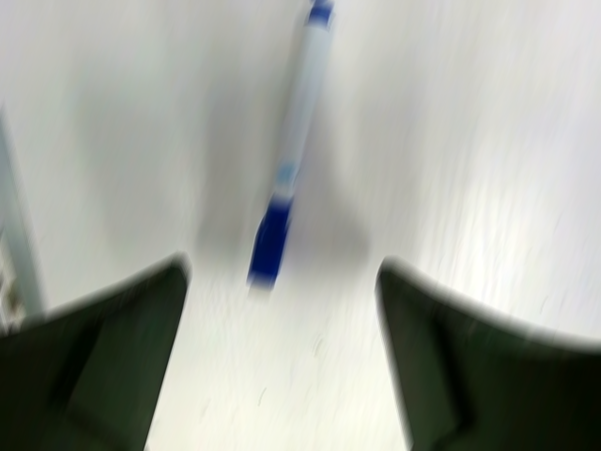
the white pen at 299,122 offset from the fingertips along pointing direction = 4.1 cm
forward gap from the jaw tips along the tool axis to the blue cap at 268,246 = 0.9 cm
